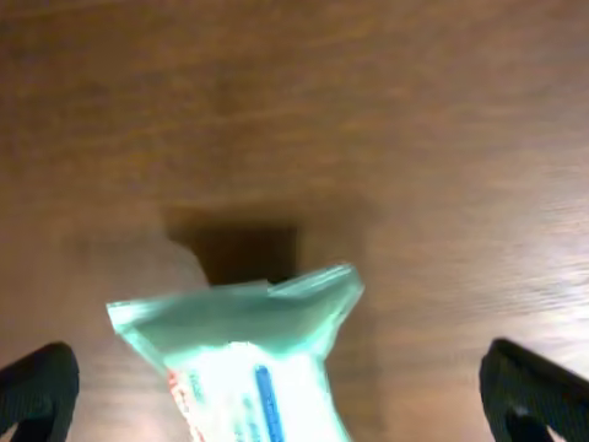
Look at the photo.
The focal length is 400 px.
Prompt: From where the camera stands, is the surface at [414, 179] or the surface at [297, 349] closer? Answer in a sentence.
Response: From the camera's viewpoint, the closer of the surface at [414, 179] and the surface at [297, 349] is the surface at [297, 349].

Prompt: The surface at [414, 179] and the surface at [77, 145]: distance? Answer in a sentence.
Response: The surface at [414, 179] and the surface at [77, 145] sit about 12.5 centimetres from each other.

Prompt: The surface at [135, 373] — depth? Answer in a sentence.
Response: In this image, the depth of the surface at [135, 373] is roughly 17.5 centimetres.

Prompt: camera to the surface at [531, 210] distance pls
Answer in a sentence.
Response: The surface at [531, 210] lies at roughly 15.1 centimetres from the camera.

